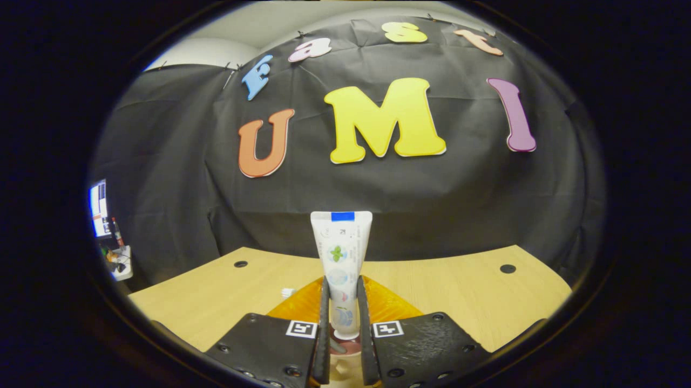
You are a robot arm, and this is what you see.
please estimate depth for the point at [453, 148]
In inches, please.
The range from the camera to the point at [453, 148] is 16.3 in.
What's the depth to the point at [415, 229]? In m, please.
The camera sees the point at [415, 229] at a depth of 0.481 m.
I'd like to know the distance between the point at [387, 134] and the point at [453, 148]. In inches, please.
The vector from the point at [387, 134] to the point at [453, 148] has a length of 8.2 in.
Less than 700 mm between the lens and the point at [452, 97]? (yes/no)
Yes
